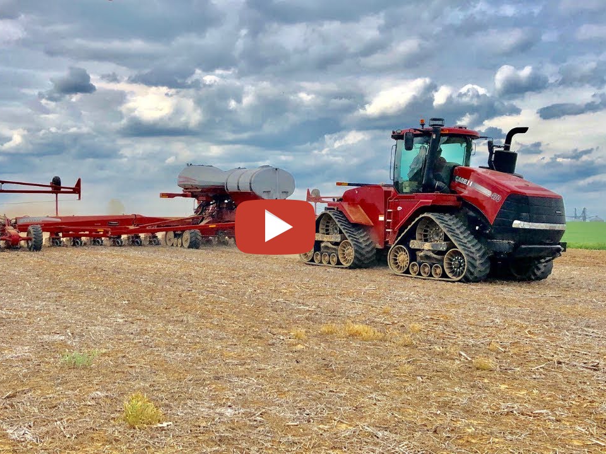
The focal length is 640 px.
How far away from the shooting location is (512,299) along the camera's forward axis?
11833 millimetres

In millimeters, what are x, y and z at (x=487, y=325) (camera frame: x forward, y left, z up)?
(9097, -2580, -1383)

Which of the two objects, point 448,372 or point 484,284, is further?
point 484,284

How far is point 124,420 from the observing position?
200 inches

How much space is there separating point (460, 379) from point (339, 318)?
3.24m

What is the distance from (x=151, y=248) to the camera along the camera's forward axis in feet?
81.6

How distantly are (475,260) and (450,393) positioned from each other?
27.6 ft

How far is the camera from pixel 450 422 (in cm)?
520

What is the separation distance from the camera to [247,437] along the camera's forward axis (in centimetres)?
480

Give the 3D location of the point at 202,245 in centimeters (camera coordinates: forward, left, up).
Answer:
(2712, 428, -79)

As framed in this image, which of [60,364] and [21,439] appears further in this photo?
[60,364]

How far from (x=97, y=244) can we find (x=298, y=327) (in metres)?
19.2

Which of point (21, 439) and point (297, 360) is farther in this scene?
point (297, 360)

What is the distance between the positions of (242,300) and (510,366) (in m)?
5.20

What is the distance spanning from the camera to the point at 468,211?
14.9m

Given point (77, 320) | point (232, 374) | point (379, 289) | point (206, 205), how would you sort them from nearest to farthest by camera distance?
1. point (232, 374)
2. point (77, 320)
3. point (379, 289)
4. point (206, 205)

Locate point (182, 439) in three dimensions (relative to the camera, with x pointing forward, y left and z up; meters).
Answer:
(4.75, 0.90, -1.59)

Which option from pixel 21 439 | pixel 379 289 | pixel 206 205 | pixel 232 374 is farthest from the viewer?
pixel 206 205

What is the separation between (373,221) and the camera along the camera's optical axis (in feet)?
56.6

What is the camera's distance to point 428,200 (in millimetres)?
15189

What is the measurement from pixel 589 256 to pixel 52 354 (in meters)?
23.0

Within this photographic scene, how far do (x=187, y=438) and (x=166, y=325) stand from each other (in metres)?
4.23

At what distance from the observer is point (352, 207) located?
17873 millimetres
